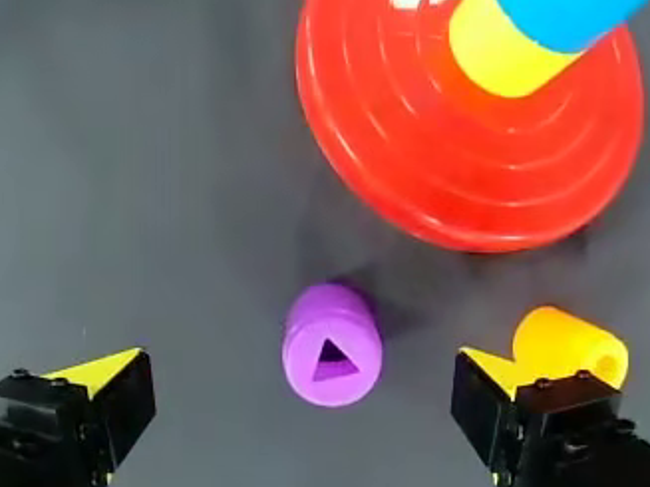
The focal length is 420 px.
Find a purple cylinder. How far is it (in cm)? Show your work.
Location: (330, 352)
Endpoints: (283, 345), (380, 345)
Apparent span = 380 - 283 = 97 px
Actual span ≈ 2.9 cm
Distance from the camera = focal length * actual span / apparent span = 420 * 2.9 / 97 = 12.6 cm
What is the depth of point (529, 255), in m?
0.17
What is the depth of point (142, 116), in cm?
18.3
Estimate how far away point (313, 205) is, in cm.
17.9
